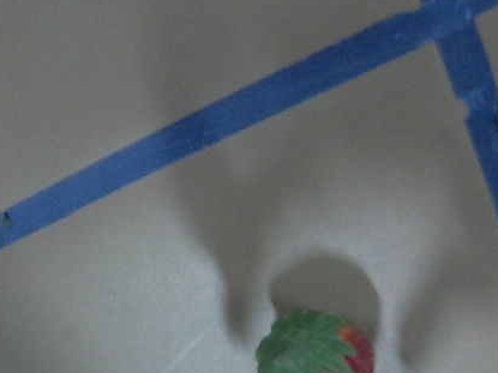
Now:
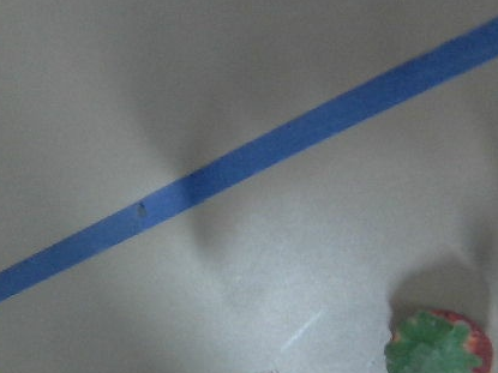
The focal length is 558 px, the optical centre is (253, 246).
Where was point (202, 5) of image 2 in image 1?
[59, 3]
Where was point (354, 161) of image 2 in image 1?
[228, 177]
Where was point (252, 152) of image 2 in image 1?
[121, 164]
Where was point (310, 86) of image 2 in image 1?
[178, 95]
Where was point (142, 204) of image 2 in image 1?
[7, 215]
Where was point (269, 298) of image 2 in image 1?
[146, 319]
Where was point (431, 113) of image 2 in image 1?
[307, 128]
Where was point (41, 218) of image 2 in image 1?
out of view
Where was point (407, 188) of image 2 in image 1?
[285, 208]
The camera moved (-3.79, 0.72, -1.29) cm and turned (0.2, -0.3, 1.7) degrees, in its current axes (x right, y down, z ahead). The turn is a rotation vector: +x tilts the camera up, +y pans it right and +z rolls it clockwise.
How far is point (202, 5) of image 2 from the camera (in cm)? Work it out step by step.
Match in image 1: (59, 3)
Lens distortion: small
Without the rotation = (59, 3) rotated by (-0.2, 0.3, -1.7) degrees = (55, 12)
Disparity in x = 55 − 202 = -147 px
Pixels from centre = 55 − 253 = -198 px
Depth = (focal length × move right − pixels from centre × move ahead) / disparity = (558 × (-3.79) − (-198) × (-1.29)) / (-147) = (-2114.82 − 255.42) / (-147) = -2370.24 / (-147) = 16.1 cm
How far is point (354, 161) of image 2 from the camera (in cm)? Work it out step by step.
Match in image 1: (228, 177)
Lens distortion: small
Without the rotation = (228, 177) rotated by (-0.2, 0.3, -1.7) degrees = (229, 180)
Disparity in x = 229 − 354 = -125 px
Pixels from centre = 229 − 253 = -24 px
Depth = (focal length × move right − pixels from centre × move ahead) / disparity = (558 × (-3.79) − (-24) × (-1.29)) / (-125) = (-2114.82 − 30.96) / (-125) = -2145.78 / (-125) = 17.2 cm
